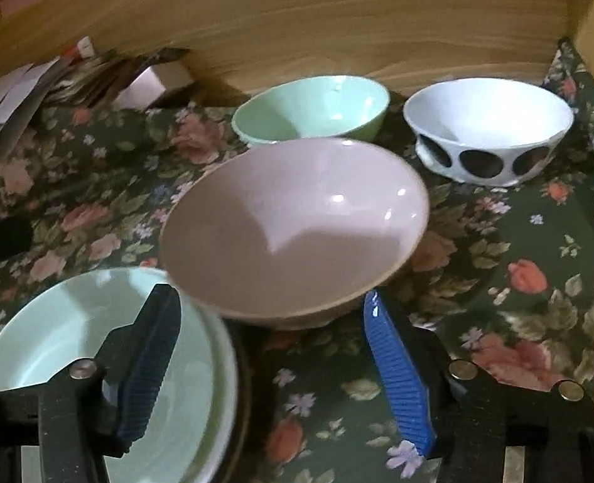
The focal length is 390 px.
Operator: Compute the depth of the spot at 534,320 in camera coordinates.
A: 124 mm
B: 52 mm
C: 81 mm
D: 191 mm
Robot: D
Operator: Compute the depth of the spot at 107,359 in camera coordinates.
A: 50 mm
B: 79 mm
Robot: B
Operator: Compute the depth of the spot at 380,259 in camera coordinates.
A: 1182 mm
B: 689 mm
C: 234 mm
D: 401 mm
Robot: C
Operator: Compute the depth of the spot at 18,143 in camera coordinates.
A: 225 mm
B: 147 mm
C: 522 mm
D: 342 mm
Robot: D
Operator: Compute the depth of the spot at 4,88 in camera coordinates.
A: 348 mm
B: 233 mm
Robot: A
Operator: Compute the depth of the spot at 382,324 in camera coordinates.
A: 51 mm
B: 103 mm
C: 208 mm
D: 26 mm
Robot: B
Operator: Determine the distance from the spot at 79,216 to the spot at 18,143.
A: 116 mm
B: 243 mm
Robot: A
